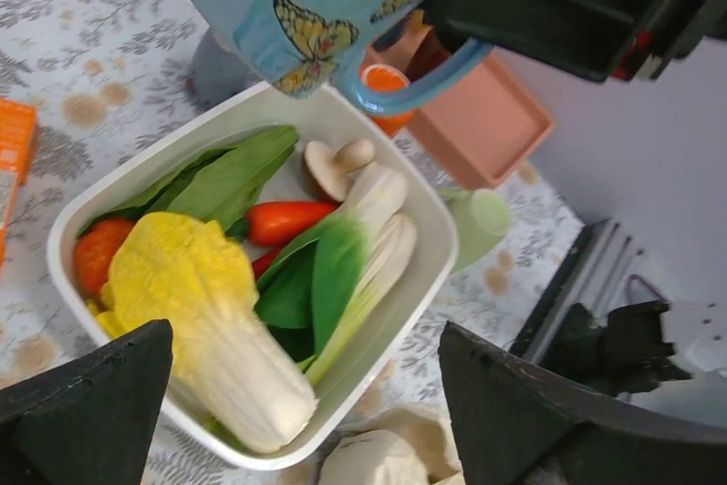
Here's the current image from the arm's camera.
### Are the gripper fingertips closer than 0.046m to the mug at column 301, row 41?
Nope

